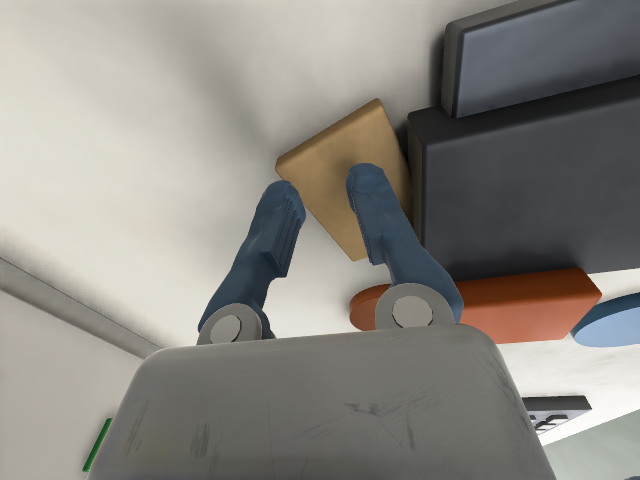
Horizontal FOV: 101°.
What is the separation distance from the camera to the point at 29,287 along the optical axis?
230 mm

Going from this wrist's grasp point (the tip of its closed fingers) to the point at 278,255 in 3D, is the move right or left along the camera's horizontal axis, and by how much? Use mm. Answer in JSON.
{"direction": "left", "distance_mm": 17}

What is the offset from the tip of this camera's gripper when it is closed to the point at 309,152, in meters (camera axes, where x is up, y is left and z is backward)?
(0.021, 0.007, -0.007)

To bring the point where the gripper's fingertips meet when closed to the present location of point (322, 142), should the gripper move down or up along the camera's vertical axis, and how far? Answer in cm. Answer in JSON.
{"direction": "up", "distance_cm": 2.5}

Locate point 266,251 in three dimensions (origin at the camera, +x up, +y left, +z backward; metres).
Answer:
(-0.004, 0.019, -0.093)

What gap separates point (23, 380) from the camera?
20.8 centimetres

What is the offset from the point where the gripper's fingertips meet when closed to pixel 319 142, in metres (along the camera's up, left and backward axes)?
(0.025, 0.002, -0.004)

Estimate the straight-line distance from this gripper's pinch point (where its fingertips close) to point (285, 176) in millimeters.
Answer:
30

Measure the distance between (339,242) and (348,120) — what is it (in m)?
0.078

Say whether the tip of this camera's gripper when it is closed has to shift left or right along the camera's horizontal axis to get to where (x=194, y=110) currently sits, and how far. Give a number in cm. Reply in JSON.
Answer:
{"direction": "left", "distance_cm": 6.2}

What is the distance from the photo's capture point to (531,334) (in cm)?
17.7

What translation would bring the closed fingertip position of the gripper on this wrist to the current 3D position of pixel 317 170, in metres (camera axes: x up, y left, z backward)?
(0.015, 0.003, -0.015)

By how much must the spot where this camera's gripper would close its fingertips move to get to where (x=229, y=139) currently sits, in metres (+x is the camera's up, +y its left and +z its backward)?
(0.031, 0.049, -0.016)

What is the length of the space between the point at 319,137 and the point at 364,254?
0.285ft

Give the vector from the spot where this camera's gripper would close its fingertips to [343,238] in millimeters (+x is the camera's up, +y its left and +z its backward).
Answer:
(-20, -13, -51)

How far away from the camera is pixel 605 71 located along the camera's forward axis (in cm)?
9.6

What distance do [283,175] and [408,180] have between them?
0.215 feet

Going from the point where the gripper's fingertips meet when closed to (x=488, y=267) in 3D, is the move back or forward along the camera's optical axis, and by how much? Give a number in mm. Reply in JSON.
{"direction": "forward", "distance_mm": 35}

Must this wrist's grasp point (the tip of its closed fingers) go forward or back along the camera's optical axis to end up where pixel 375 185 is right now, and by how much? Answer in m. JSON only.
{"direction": "back", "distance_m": 0.020}

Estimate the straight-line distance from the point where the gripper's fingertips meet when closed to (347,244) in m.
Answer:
0.062
